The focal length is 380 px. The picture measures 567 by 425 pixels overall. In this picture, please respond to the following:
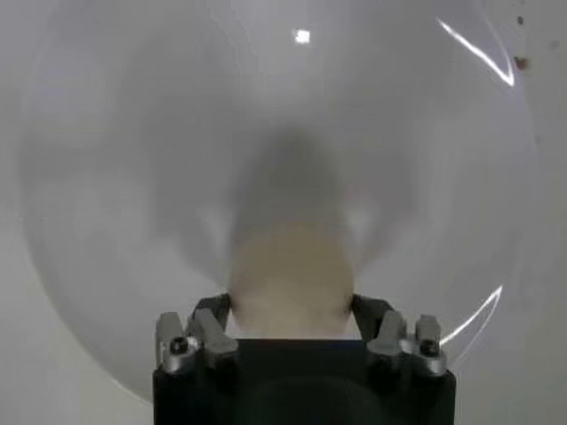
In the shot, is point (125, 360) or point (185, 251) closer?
point (125, 360)

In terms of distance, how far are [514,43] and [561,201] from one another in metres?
0.120

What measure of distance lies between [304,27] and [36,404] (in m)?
0.298

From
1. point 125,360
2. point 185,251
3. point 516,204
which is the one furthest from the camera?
point 516,204

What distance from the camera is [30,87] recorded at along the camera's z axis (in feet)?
0.690

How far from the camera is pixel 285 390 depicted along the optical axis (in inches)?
5.15

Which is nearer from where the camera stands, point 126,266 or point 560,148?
point 126,266

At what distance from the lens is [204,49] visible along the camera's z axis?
9.35 inches

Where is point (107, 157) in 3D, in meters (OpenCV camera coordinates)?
(-0.107, -0.033, 0.227)

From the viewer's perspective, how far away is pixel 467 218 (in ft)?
0.877

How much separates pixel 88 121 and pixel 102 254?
3.14 inches

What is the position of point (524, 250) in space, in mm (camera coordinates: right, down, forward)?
(175, 27, 277)

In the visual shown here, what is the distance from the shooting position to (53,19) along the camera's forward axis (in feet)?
0.753

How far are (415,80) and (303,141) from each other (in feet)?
0.278

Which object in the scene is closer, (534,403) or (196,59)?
(196,59)

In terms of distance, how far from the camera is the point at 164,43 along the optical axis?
232 mm

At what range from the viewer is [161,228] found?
23.3 centimetres

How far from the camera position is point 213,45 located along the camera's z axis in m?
0.238

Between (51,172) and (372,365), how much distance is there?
20.2cm

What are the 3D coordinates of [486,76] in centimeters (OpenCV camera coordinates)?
(13.4, -8.9, 25.1)

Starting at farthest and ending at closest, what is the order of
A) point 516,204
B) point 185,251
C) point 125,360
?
1. point 516,204
2. point 185,251
3. point 125,360

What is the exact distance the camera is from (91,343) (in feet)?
0.675

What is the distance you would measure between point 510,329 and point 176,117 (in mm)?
278
